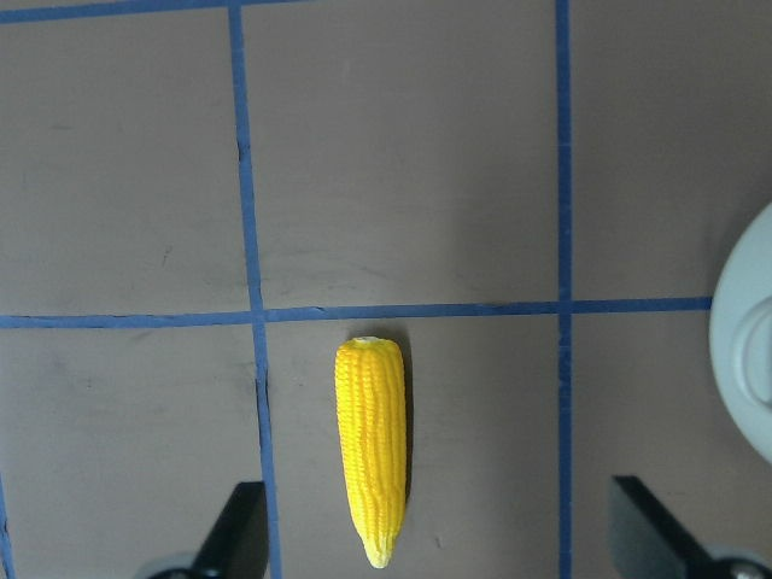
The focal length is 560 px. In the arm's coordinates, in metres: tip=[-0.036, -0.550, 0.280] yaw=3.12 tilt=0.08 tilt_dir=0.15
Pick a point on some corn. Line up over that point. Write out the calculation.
Corn: at (368, 362)
Where the gripper would land: (432, 322)
Offset right in the image ≈ -0.046 m
Offset up in the image ≈ -0.021 m
Image right, in the arm's axes = (cos(yaw), sin(yaw)) = (cos(3.12), sin(3.12)) = (-1.000, 0.022)
Image up, in the arm's axes = (-sin(yaw), cos(yaw)) = (-0.022, -1.000)
Move = offset right * image right + offset up * image up = -0.046 * (-1.000, 0.022) + (-0.021) * (-0.022, -1.000) = (0.046, 0.020) m
Target = tip + move = (-0.036, -0.550) + (0.046, 0.020) = (0.010, -0.530) m
Distance to move = sqrt(0.046^2 + 0.020^2) = 0.050 m
Lined up before moving (within 0.02 m)? 0.050 >= 0.02, so no
